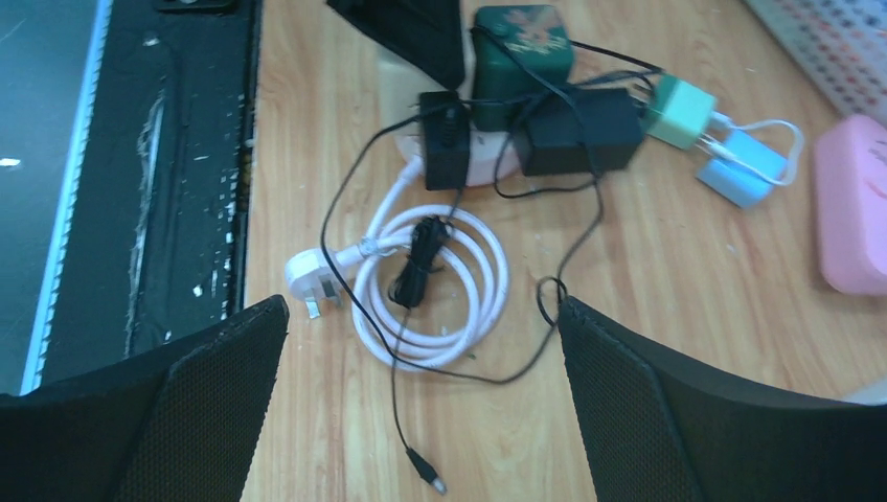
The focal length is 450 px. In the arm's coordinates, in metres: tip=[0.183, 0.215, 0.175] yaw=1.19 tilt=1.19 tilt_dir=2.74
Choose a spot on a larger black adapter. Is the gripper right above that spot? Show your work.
Larger black adapter: at (552, 138)
Going straight down, the gripper lands at: (418, 353)
Gap right in the image ≈ 0.075 m
Gap up in the image ≈ 0.114 m
Image right, in the arm's axes = (cos(yaw), sin(yaw)) = (cos(1.19), sin(1.19)) = (0.372, 0.928)
Image up, in the arm's axes = (-sin(yaw), cos(yaw)) = (-0.928, 0.372)
Move = gap right · image right + gap up · image up = 0.075 · (0.372, 0.928) + 0.114 · (-0.928, 0.372) = (-0.078, 0.112) m
Target = tip + move = (0.183, 0.215) + (-0.078, 0.112) = (0.105, 0.327) m
Distance to move = √((-0.078)² + 0.112²) = 0.136 m
Lined up (within 0.02 m)? 0.136 ≥ 0.02, so no
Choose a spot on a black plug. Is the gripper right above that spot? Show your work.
Black plug: at (445, 126)
Going straight down, the gripper lands at: (418, 353)
Gap right in the image ≈ 0.011 m
Gap up in the image ≈ 0.117 m
Image right, in the arm's axes = (cos(yaw), sin(yaw)) = (cos(1.19), sin(1.19)) = (0.372, 0.928)
Image up, in the arm's axes = (-sin(yaw), cos(yaw)) = (-0.928, 0.372)
Move = gap right · image right + gap up · image up = 0.011 · (0.372, 0.928) + 0.117 · (-0.928, 0.372) = (-0.104, 0.054) m
Target = tip + move = (0.183, 0.215) + (-0.104, 0.054) = (0.079, 0.269) m
Distance to move = √((-0.104)² + 0.054²) = 0.117 m
Lined up (within 0.02 m)? 0.117 ≥ 0.02, so no
